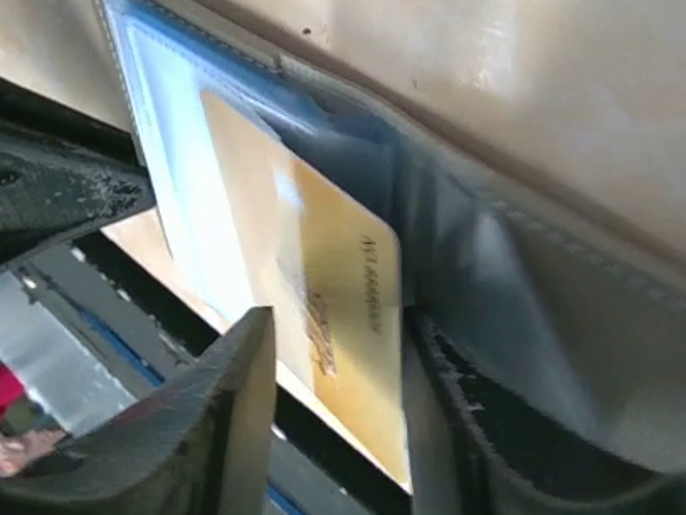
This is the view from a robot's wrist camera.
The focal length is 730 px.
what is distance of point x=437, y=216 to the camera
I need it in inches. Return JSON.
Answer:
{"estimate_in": 4.8}
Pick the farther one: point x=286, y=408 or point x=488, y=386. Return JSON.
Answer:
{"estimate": "point x=286, y=408"}
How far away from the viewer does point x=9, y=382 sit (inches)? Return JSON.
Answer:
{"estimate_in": 112.0}
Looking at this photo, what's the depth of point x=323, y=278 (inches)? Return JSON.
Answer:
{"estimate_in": 5.6}
